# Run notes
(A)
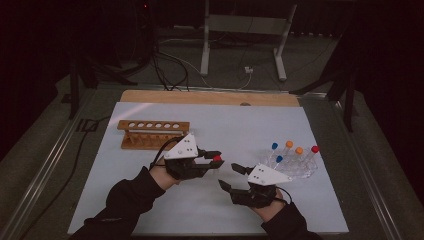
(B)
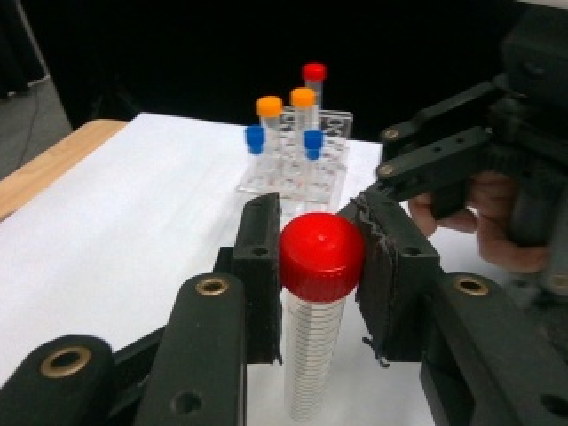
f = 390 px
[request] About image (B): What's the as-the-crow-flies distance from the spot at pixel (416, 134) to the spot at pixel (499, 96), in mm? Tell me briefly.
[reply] Just about 41 millimeters.
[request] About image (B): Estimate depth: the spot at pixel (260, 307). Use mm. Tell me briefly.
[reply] I'd estimate 75 millimeters.
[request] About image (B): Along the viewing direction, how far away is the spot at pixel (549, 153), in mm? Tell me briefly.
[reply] Around 153 millimeters.
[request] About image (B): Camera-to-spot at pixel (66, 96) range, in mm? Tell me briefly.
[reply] Looks like 1363 millimeters.
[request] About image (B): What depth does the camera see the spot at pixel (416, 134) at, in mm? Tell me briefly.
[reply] It's roughly 180 millimeters from the lens.
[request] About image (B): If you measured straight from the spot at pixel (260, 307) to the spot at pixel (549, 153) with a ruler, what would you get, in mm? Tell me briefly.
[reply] roughly 142 millimeters
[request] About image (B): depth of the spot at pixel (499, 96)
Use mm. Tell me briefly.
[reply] Maybe 177 millimeters.
